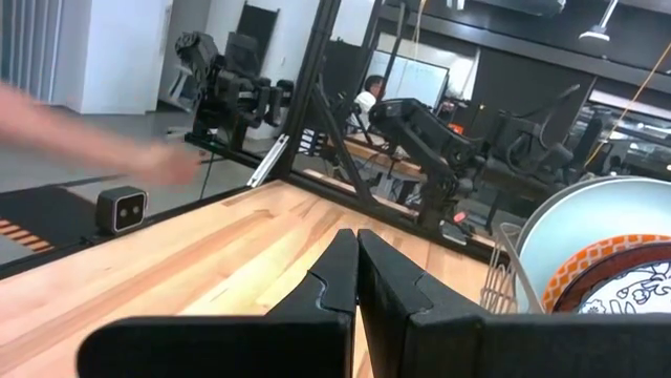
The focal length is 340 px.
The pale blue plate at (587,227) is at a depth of 39.4 cm.
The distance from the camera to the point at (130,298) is 32.4 cm.
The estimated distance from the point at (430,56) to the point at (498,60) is 78.0 cm.
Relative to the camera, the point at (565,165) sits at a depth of 61.1 cm.
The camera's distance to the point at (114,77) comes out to 346.0 cm.
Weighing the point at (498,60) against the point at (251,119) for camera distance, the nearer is the point at (251,119).
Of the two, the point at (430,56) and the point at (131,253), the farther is the point at (430,56).
